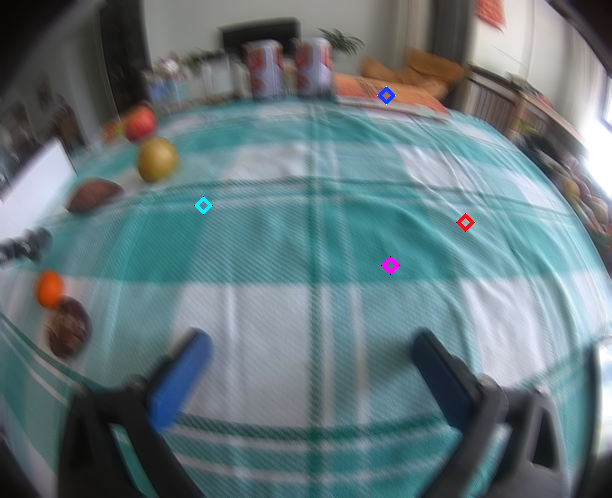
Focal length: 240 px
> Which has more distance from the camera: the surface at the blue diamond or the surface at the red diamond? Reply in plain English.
I think the surface at the blue diamond.
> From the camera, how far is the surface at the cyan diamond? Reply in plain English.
172 mm or so.
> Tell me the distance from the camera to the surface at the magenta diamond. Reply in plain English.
Maybe 137 mm.
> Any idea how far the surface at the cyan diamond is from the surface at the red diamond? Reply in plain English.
About 214 mm.
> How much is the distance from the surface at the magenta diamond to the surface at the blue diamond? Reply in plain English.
Roughly 347 mm.
